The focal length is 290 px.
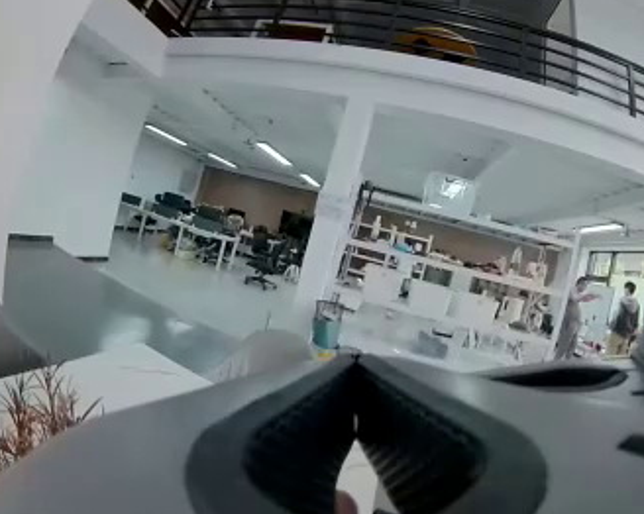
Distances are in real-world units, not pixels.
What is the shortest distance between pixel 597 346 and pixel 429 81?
5.410 meters

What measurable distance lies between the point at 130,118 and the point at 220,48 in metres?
2.162

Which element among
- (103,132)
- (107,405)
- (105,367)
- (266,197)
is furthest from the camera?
(266,197)

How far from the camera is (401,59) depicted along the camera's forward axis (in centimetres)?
209.1

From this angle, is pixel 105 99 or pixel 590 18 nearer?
pixel 590 18

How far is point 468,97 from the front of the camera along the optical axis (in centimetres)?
203.7

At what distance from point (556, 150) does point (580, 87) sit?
0.866 metres

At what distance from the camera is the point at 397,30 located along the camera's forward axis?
7.805ft

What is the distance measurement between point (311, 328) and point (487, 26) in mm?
3431

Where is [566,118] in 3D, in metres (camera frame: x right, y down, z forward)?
(2.085, -1.120, 1.855)

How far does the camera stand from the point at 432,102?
2113 millimetres

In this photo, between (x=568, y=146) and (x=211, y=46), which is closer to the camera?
(x=568, y=146)

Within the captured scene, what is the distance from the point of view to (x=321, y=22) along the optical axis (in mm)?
2615

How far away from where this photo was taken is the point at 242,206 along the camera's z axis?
19.333 feet

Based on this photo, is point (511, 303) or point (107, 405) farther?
point (511, 303)

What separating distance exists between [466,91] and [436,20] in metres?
1.079

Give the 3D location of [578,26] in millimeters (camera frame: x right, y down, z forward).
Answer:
(2765, -2406, 1902)

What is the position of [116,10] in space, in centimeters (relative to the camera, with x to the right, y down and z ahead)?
(-202.3, -220.7, 192.5)

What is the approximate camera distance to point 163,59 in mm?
2750

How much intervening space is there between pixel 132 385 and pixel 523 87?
2.952m

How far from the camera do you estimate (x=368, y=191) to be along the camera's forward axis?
7.865ft

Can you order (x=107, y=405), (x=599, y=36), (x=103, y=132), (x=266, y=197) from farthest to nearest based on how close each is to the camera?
(x=266, y=197) > (x=103, y=132) > (x=599, y=36) > (x=107, y=405)

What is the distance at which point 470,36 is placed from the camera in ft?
7.499
